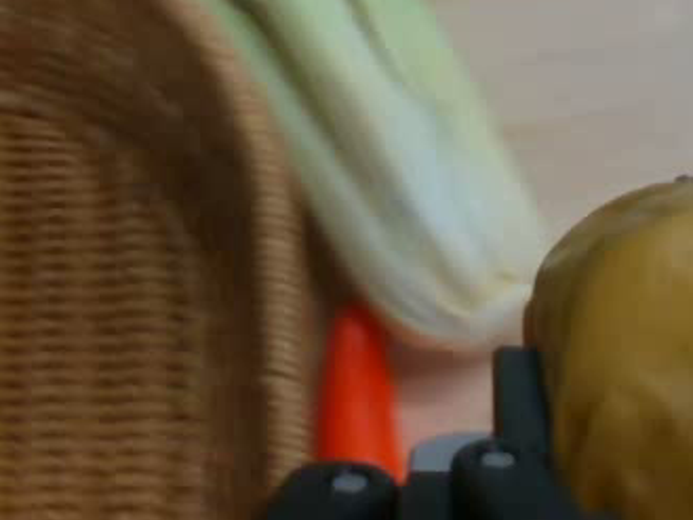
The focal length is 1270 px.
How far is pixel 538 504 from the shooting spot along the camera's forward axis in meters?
0.124

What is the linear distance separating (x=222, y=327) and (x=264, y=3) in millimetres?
97

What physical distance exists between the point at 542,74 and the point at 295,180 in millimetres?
97

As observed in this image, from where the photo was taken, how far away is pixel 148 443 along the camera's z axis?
38.7 cm

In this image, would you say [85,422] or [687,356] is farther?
[85,422]

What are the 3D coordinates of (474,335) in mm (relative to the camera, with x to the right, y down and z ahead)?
(37, 22, 368)

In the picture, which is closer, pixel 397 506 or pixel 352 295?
pixel 397 506

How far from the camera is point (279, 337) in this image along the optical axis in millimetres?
328

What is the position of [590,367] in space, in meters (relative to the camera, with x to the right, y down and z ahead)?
(0.030, 0.013, 0.154)

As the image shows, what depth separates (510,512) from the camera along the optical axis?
12.3 centimetres

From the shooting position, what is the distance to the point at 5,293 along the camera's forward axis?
1.333 feet

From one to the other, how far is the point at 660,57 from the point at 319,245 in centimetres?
12.7

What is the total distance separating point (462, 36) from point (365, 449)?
0.142 metres

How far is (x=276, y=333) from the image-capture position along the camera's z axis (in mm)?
328

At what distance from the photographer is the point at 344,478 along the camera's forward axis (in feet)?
0.439

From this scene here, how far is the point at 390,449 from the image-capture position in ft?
1.257

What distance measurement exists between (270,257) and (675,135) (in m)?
0.146

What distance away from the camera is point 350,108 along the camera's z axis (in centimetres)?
35.8

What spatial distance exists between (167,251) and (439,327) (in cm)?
8.9

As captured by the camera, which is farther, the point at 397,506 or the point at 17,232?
the point at 17,232

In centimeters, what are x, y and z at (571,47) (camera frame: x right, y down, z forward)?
(7.4, -7.0, 41.3)
